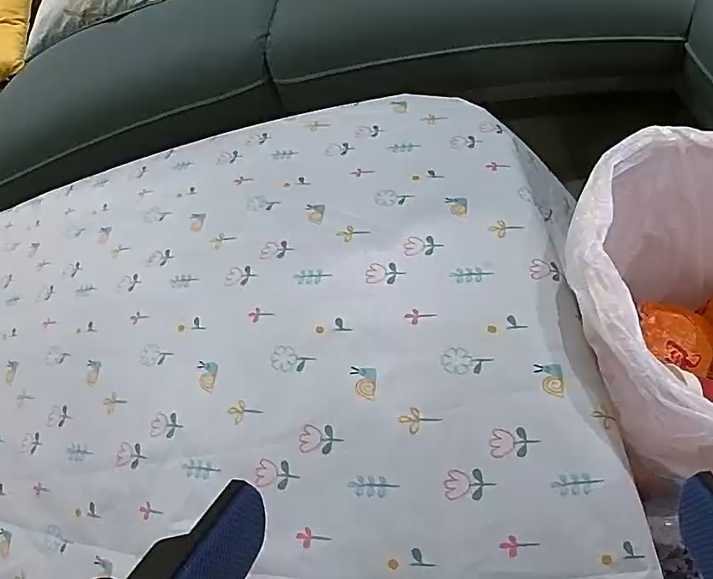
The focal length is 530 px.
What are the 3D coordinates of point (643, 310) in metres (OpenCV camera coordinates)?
(0.238, 0.016, 0.393)

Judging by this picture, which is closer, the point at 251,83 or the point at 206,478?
the point at 206,478

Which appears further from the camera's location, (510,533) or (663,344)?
(663,344)

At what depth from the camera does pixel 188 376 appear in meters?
0.311

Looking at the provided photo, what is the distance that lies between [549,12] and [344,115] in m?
0.478

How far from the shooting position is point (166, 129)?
32.63 inches

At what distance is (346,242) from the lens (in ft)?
1.135

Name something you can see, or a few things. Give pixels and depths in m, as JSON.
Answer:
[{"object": "flowered cloth", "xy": [260, 328], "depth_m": 0.320}, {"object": "curved teal sofa", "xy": [483, 1], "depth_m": 0.705}]

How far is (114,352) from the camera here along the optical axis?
33.9 cm

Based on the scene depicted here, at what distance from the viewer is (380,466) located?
0.826 feet

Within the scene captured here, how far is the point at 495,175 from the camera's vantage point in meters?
0.357

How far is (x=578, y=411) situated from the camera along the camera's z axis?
9.53 inches

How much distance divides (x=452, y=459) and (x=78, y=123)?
87.5 cm

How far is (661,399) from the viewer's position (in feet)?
0.676

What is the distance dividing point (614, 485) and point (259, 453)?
0.182 m

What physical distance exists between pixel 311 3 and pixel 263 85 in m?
0.155

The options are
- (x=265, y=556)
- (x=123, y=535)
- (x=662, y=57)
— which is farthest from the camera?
(x=662, y=57)

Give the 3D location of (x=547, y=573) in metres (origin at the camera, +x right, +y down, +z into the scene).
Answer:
(0.081, 0.127, 0.200)
